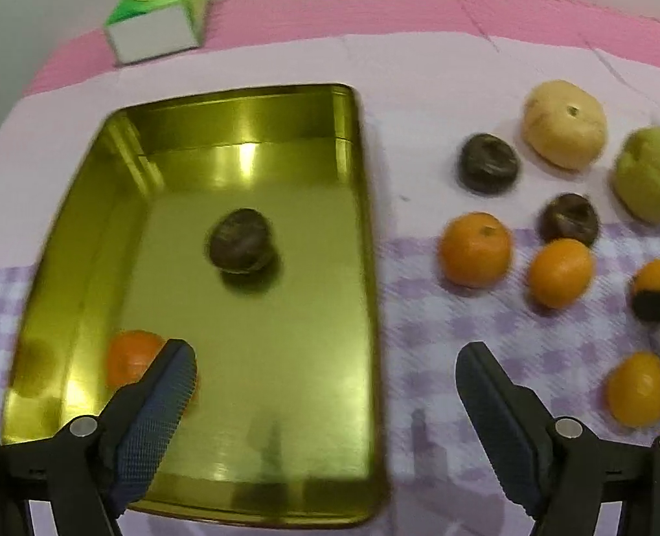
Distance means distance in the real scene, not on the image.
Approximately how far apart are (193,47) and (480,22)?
0.32 m

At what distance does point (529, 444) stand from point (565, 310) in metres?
0.16

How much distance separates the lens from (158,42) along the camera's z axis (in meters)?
0.34

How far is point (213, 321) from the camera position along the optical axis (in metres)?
0.21

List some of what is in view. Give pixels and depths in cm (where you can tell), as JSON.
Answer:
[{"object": "tangerine", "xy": [131, 357], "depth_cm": 16.6}, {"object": "dark fruit", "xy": [239, 241], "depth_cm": 20.4}, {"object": "gold tin", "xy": [361, 188]}]

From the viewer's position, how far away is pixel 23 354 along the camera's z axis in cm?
15.4

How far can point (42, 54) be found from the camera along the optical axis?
42.8 cm

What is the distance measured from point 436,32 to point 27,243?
42.5 cm

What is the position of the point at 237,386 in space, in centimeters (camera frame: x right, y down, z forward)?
(-4.6, 6.0, 19.1)

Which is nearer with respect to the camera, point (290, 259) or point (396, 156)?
point (290, 259)

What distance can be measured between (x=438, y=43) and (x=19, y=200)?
0.42 m

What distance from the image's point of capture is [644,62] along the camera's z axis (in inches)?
13.17

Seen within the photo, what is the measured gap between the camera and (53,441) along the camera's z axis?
6.4 cm

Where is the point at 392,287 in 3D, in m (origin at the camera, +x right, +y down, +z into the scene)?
(0.034, 0.011, 0.214)

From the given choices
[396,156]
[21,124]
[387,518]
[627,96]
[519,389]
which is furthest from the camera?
[21,124]

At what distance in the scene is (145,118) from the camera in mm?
241

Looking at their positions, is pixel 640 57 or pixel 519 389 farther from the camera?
pixel 640 57

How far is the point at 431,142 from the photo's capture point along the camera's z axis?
267 mm
